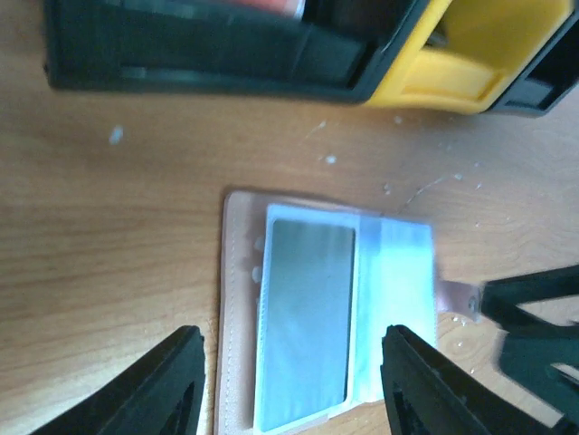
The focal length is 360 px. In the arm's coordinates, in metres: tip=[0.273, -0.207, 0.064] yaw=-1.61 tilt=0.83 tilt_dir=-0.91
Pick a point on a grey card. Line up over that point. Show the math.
Grey card: pixel (308, 263)
Spot straight below the gripper: (200, 314)
Offset right in the picture ≈ 0.047 m
Offset up in the picture ≈ 0.019 m
Picture right, in the arm's axes = (cos(yaw), sin(yaw)) = (cos(-1.61), sin(-1.61)) = (-0.039, -0.999)
Picture up, in the arm's axes = (-sin(yaw), cos(yaw)) = (0.999, -0.039)
Move = offset right × picture right + offset up × picture up = 0.047 × (-0.039, -0.999) + 0.019 × (0.999, -0.039) = (0.017, -0.048) m
New position = tip + move = (0.273, -0.207) + (0.017, -0.048) = (0.290, -0.255) m
Length of the move = √(0.017² + (-0.048)²) = 0.051 m
Lined up before moving (within 0.02 m)? 0.051 ≥ 0.02, so no
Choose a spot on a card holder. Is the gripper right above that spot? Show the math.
Card holder: pixel (246, 213)
Spot straight below the gripper: (200, 314)
Offset right in the picture ≈ 0.019 m
Offset up in the picture ≈ 0.041 m
Picture right, in the arm's axes = (cos(yaw), sin(yaw)) = (cos(-1.61), sin(-1.61)) = (-0.039, -0.999)
Picture up, in the arm's axes = (-sin(yaw), cos(yaw)) = (0.999, -0.039)
Move = offset right × picture right + offset up × picture up = 0.019 × (-0.039, -0.999) + 0.041 × (0.999, -0.039) = (0.040, -0.021) m
New position = tip + move = (0.273, -0.207) + (0.040, -0.021) = (0.313, -0.228) m
Length of the move = √(0.040² + (-0.021)²) = 0.045 m
Lined up (within 0.02 m)? 0.045 ≥ 0.02, so no
